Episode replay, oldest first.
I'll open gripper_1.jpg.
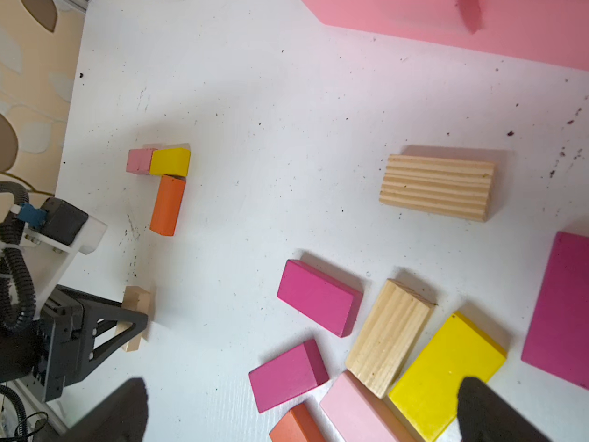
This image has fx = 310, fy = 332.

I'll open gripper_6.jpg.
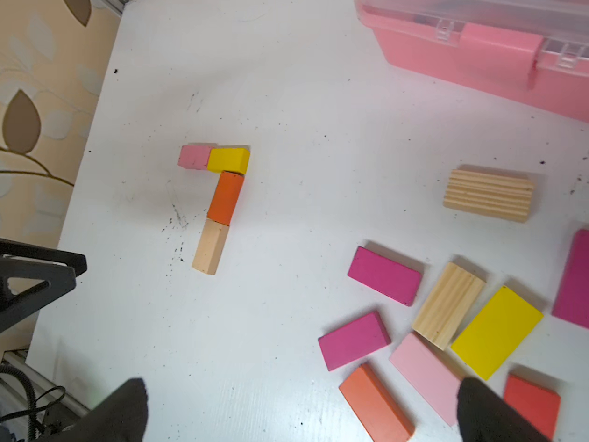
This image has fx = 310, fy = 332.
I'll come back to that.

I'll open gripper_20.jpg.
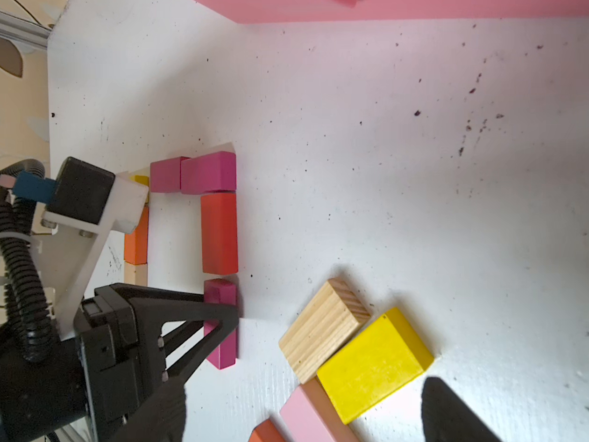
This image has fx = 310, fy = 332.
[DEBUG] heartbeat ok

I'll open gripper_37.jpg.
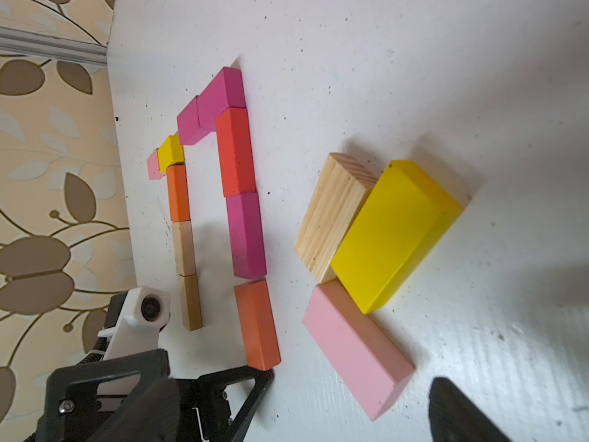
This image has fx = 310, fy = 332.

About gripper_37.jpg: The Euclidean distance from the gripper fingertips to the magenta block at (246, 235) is 14 cm.
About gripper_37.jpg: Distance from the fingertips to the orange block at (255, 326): 14 cm.
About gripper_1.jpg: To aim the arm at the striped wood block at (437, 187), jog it 8 cm to the right and 2 cm up.
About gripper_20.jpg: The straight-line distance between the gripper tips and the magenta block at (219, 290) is 16 cm.
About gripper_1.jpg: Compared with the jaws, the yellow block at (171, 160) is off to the left.
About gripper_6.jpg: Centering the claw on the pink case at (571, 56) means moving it 16 cm to the right and 9 cm up.
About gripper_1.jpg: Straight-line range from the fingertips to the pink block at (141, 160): 38 cm.
